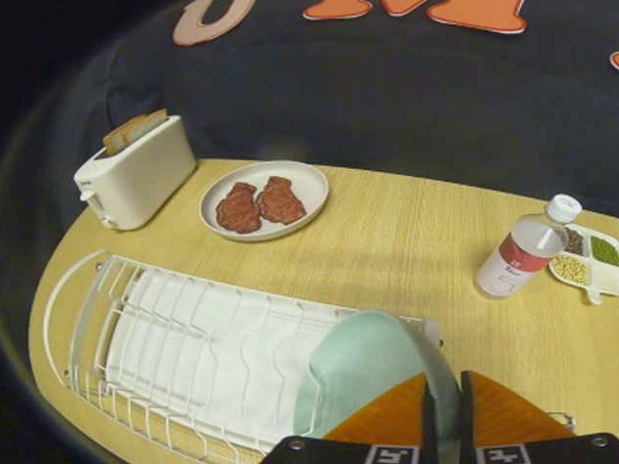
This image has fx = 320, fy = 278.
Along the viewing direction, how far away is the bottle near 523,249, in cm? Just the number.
26.4

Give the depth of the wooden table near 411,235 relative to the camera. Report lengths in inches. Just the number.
17.0

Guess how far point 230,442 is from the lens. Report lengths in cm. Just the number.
27.5

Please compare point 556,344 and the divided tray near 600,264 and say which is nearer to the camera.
point 556,344

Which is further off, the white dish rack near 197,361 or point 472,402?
white dish rack near 197,361

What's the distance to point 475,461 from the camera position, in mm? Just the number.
52

